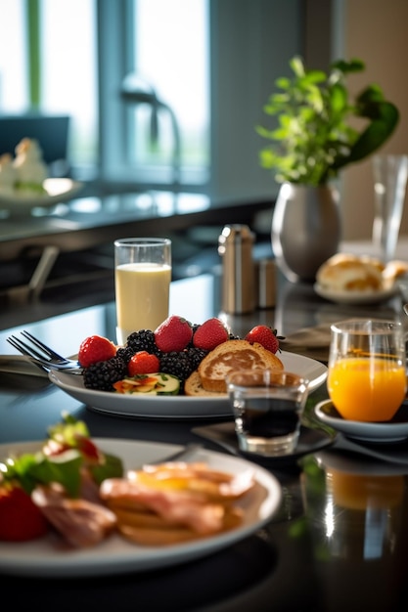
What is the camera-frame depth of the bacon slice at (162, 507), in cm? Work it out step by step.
Edges: (101, 484), (224, 523)
Actual span across the view ≈ 8.1 cm
Span in pixels = √((224 − 101)² + (523 − 484)²) = 129 px
Focal length ≈ 1400 px
Distance from the camera = focal length × actual span / span in pixels = 1400 × 8.1 / 129 = 87.9 cm
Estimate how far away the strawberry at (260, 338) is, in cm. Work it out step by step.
Edges: (246, 334), (278, 348)
Actual span across the view ≈ 3.2 cm
Span in pixels = √((278 − 246)² + (348 − 334)²) = 35 px
Distance from the camera = focal length × actual span / span in pixels = 1400 × 3.2 / 35 = 128.0 cm
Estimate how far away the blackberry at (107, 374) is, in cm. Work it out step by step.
Edges: (82, 374), (127, 374)
Actual span across the view ≈ 3.9 cm
Span in pixels = 127 − 82 = 45 px
Distance from the camera = focal length × actual span / span in pixels = 1400 × 3.9 / 45 = 121.3 cm
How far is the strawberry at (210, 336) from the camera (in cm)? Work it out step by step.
Edges: (193, 345), (224, 325)
Actual span across the view ≈ 3.3 cm
Span in pixels = √((224 − 193)² + (345 − 325)²) = 37 px
Distance from the camera = focal length × actual span / span in pixels = 1400 × 3.3 / 37 = 124.9 cm
